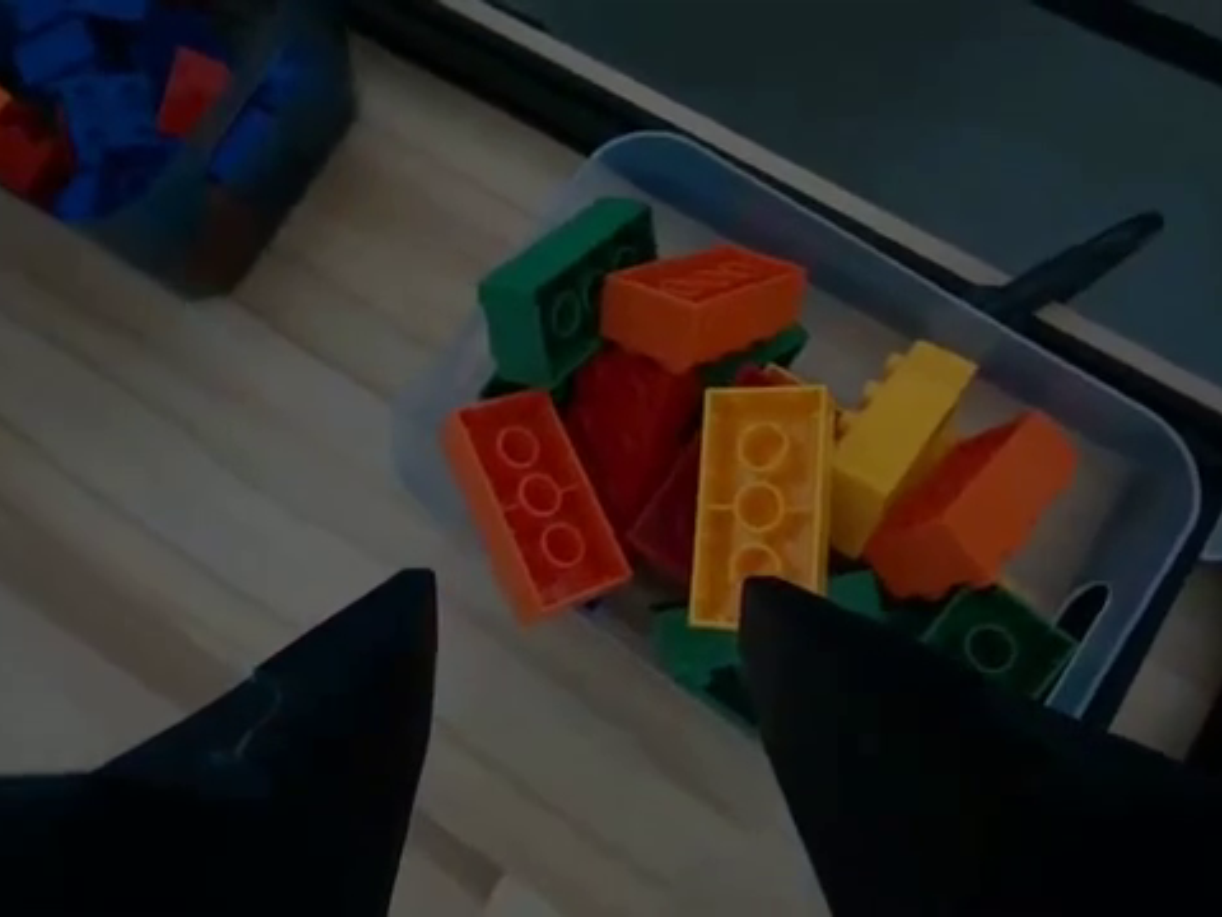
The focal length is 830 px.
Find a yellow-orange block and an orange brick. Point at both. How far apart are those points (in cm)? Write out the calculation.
Yellow-orange block: at (887, 447), depth ≈ 22.9 cm
Orange brick: at (955, 531), depth ≈ 21.1 cm
Offset across the image ≈ 2.4 cm
Depth offset = 22.9 - 21.1 = 1.8 cm
Distance = √(offset across the image² + depth offset²) = √(2.4² + 1.8²) = 3.0 cm
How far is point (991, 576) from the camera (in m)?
0.214
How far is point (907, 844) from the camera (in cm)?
7.0
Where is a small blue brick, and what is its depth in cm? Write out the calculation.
Location: (108, 100)
Edge pixels: (66, 126), (156, 99)
Span in pixels = √((156 - 66)² + (126 - 99)²) = 94 px
True span ≈ 3.7 cm
Depth = focal length · true span / span in pixels = 830 · 3.7 / 94 = 32.7 cm
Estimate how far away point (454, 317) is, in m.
0.333
